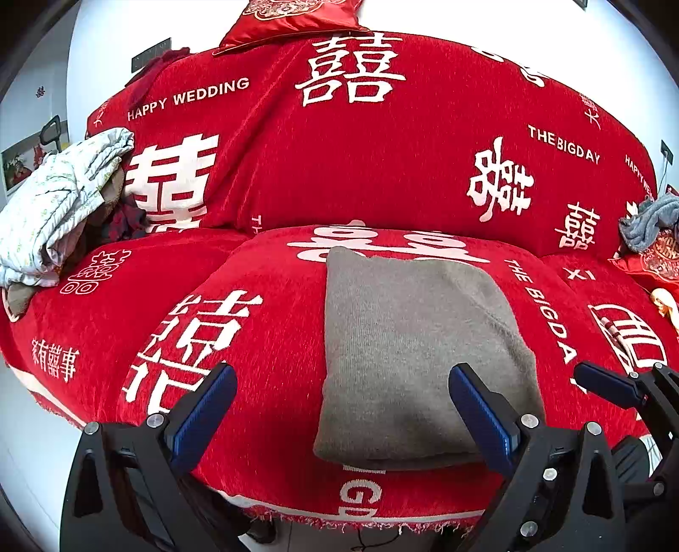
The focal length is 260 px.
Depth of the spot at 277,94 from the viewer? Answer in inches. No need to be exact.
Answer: Estimated at 19 inches.
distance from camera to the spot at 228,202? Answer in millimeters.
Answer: Approximately 572 millimeters.
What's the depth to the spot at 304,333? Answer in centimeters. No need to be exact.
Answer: Its depth is about 28 centimeters.
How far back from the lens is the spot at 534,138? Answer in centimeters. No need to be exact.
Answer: Looks like 45 centimeters.
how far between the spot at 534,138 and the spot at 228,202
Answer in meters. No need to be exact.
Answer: I get 0.80 meters.
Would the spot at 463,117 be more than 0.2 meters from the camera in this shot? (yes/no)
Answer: yes
